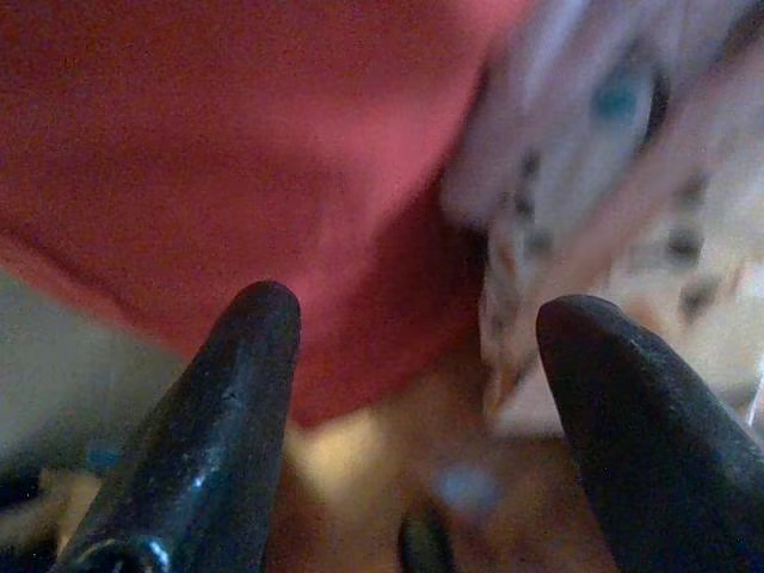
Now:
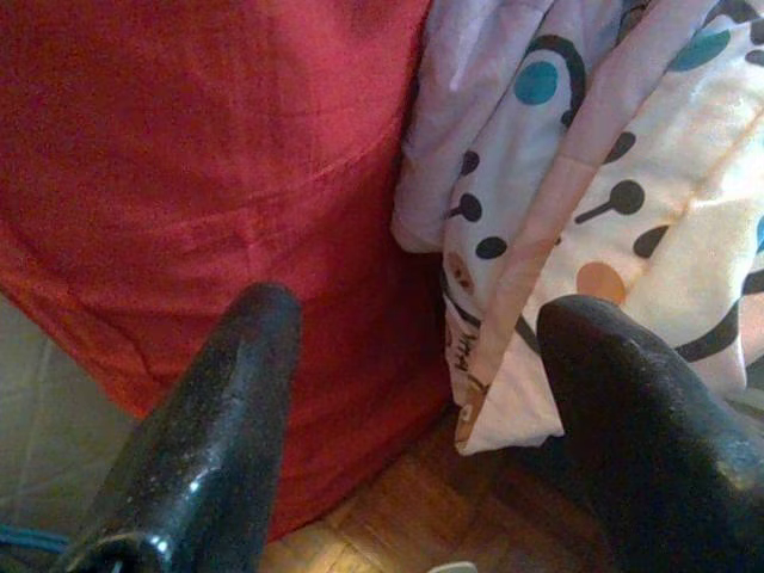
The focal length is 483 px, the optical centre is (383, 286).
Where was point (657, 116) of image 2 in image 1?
[732, 174]
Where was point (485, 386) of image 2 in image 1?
[516, 369]
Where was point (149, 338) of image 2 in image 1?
hidden
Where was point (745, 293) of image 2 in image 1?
out of view
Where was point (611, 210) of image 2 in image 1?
[664, 259]
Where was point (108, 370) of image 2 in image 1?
hidden
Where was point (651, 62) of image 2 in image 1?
[741, 109]
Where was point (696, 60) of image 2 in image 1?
out of view
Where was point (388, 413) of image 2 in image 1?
[420, 343]
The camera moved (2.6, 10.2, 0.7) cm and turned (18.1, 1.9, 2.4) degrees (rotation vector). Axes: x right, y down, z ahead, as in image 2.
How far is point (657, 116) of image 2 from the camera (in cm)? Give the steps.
In image 1: (732, 174)
Lens distortion: small
Corrected for the turn = (732, 174) rotated by (-18.1, -1.9, -2.4) degrees = (698, 316)
Shift in y = 316 − 116 = 200 px
Pixels from centre = 316 − 286 = 30 px
Depth = (focal length × move down − pixels from centre × move ahead) ÷ shift = (483 × 10.2 − 30 × 0.7) ÷ 200 = (4926.6 − 21) ÷ 200 = 4905.6 ÷ 200 = 24.5 cm
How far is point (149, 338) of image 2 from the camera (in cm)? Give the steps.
In image 1: hidden, so can't triangulate
Depth ≈ 26.6 cm
